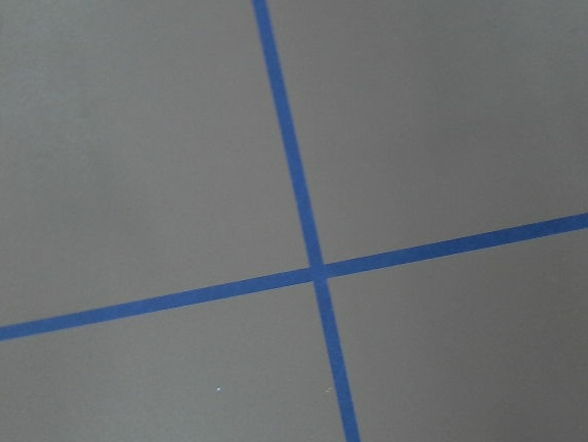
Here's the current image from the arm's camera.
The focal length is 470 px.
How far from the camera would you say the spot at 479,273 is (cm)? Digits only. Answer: 32.1
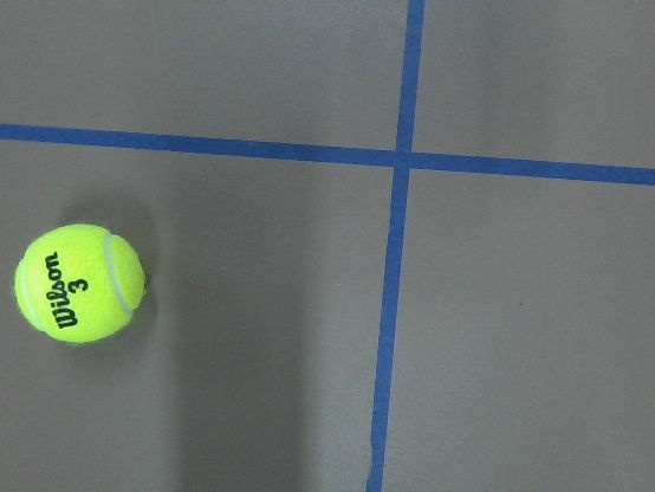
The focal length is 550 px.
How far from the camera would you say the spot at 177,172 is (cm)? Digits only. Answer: 35.3
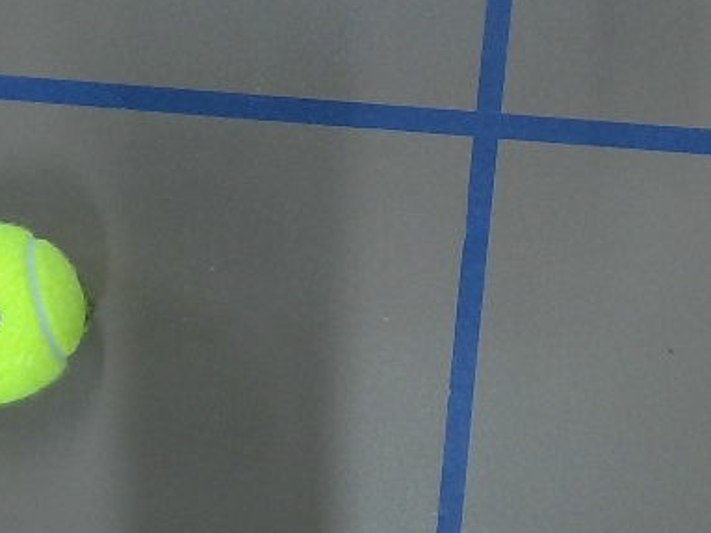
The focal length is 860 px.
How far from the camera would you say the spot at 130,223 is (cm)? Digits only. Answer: 35.9
